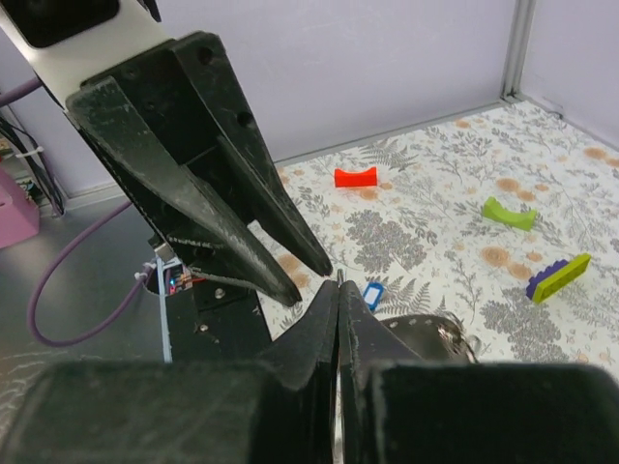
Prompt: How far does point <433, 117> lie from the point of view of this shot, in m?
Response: Around 0.987 m.

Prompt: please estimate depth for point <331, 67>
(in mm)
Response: Its depth is about 844 mm.

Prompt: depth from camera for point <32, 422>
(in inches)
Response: Roughly 1.3 in from the viewpoint.

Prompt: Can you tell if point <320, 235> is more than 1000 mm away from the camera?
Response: no

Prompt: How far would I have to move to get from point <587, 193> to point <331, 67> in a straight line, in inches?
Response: ~20.8 in

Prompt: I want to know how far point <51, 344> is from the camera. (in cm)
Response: Looks like 57.2 cm.

